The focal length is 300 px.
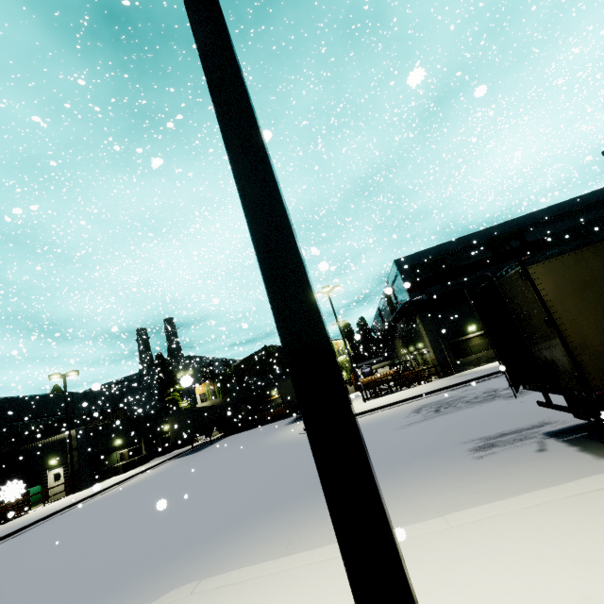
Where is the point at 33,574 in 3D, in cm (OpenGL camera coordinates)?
(-819, -830, -921)

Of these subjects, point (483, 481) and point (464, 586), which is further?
point (483, 481)

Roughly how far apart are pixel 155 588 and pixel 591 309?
1014 centimetres

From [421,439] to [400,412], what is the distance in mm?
6397

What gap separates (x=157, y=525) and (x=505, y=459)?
10.9 metres

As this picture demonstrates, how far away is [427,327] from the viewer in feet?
85.4

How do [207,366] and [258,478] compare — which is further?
[207,366]

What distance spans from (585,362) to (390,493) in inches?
189

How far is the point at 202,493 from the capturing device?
12664 millimetres

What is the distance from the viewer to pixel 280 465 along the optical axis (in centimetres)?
1312

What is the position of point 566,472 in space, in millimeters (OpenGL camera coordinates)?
(4883, -3142, -5570)

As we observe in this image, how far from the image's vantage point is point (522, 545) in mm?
3707

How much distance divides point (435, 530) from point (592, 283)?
534 centimetres

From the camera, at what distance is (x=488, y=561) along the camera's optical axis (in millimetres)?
3646

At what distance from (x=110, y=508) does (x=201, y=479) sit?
4.92m

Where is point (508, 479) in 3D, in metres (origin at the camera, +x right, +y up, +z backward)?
(4.06, -3.50, -5.94)

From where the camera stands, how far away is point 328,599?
383 cm

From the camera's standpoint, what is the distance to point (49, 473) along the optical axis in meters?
25.9

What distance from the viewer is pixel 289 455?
14.7 meters

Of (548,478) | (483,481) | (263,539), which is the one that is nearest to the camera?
(548,478)

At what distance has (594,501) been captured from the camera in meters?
4.12

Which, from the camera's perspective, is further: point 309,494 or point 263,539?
point 309,494

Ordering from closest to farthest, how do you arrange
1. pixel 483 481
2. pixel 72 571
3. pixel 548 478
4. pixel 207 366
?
pixel 548 478
pixel 483 481
pixel 72 571
pixel 207 366
